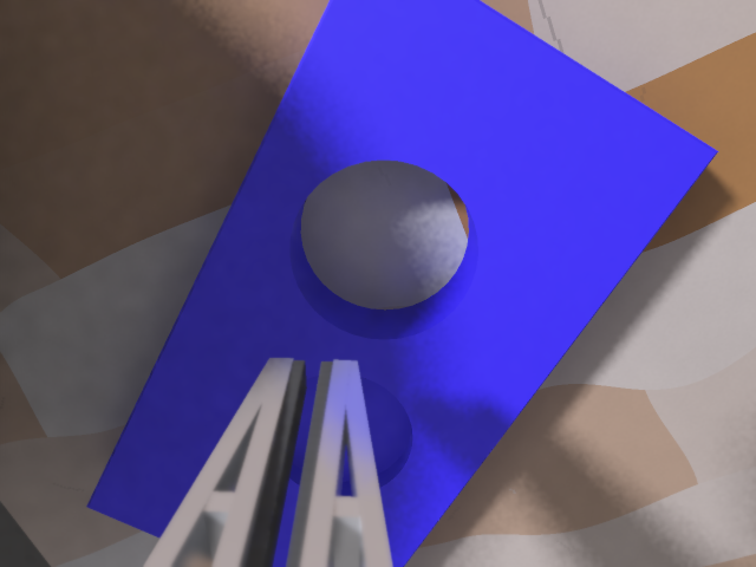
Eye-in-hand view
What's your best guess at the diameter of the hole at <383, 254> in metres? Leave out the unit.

0.03

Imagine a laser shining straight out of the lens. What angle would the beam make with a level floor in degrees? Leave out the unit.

69

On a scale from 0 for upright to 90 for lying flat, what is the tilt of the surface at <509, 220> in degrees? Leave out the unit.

90

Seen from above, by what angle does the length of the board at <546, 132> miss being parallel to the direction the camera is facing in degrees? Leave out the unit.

26

